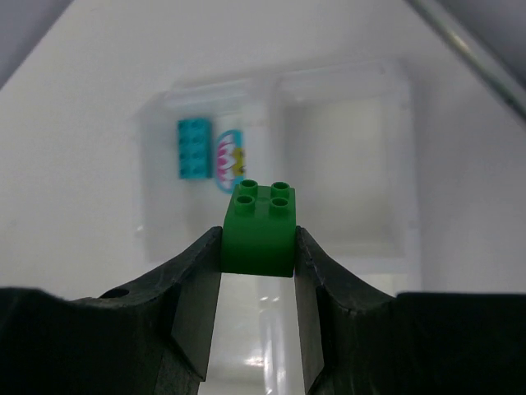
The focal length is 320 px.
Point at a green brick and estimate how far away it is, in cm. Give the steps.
Position in the image: (260, 220)
Edge pixels: (223, 225), (294, 230)
Size in the image = √((294 - 223)² + (230 - 225)²) = 71 px
Real size ≈ 3.0 cm
Distance from the camera = focal length · real size / size in the image = 320 · 3.0 / 71 = 13.5 cm
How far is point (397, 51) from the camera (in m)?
0.308
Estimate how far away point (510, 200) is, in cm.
29.2
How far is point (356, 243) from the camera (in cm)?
32.3
